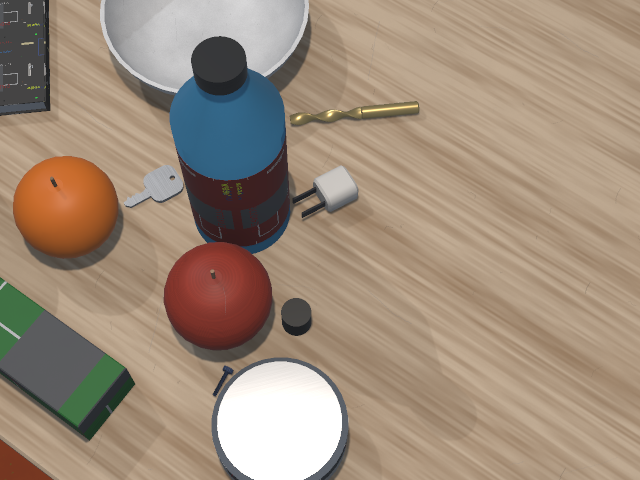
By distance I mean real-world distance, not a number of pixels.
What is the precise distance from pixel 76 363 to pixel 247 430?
0.382ft

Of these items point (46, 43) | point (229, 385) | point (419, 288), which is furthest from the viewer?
point (46, 43)

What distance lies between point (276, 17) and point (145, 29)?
100mm

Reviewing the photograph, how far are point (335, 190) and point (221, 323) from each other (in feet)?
0.45

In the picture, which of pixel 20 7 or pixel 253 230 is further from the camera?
pixel 20 7

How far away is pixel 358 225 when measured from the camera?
28.72 inches

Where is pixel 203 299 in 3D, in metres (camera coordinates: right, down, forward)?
(-0.072, 0.037, 0.639)

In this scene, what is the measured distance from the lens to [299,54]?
2.586 ft

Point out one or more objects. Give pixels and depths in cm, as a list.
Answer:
- can [280, 422]: 63.6 cm
- cap [296, 316]: 68.1 cm

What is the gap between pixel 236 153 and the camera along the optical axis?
1.954ft

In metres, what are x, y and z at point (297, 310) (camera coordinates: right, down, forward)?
(-0.015, 0.047, 0.683)

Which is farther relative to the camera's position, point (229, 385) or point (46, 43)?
point (46, 43)

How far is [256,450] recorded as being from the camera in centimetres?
62.9

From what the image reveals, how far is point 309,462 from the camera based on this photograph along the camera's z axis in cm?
62.6

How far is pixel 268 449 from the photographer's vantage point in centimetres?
62.9

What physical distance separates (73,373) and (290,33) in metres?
0.30

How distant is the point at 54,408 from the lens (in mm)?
638

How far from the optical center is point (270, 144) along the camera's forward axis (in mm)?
604
